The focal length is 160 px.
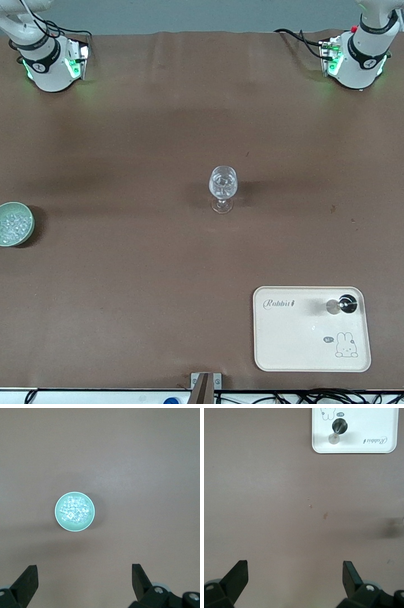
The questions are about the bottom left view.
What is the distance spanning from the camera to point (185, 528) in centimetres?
62.2

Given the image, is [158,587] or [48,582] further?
[48,582]

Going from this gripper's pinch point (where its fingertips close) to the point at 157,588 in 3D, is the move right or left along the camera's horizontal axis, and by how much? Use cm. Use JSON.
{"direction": "right", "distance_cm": 5.3}

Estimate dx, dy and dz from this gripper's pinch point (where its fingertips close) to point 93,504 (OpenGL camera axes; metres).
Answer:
(-0.009, 0.073, -0.434)

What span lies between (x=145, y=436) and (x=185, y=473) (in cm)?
20.6

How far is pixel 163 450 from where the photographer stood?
596 millimetres

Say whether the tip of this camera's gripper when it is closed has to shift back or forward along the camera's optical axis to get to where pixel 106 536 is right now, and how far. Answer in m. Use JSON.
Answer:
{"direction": "forward", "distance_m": 0.444}

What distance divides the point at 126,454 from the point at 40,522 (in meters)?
0.403

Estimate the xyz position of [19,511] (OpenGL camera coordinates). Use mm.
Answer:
(-295, -12, -582)

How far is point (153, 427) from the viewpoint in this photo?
588mm

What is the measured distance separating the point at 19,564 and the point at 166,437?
2.368 ft

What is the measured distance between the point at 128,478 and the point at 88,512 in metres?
0.194

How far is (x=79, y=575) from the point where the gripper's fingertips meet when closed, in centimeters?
49.5

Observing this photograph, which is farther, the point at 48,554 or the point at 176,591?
the point at 176,591

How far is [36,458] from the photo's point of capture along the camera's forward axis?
0.572 metres

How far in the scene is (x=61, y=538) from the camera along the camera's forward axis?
598 millimetres

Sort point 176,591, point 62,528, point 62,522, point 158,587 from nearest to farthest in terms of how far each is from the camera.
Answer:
point 158,587 < point 62,522 < point 62,528 < point 176,591

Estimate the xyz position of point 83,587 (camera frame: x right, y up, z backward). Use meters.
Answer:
(-0.064, -0.307, -0.617)

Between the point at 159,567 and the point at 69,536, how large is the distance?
37.0 centimetres

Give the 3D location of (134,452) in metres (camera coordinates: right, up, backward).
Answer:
(0.123, 0.203, -0.590)

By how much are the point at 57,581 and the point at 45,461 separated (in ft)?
1.478

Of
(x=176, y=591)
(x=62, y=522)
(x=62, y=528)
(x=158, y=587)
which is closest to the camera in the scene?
(x=158, y=587)

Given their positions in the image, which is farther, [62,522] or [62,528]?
[62,528]

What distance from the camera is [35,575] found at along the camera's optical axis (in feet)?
0.466

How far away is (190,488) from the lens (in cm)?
61.1

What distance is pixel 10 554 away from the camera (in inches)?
23.29

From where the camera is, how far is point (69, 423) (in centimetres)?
57.0
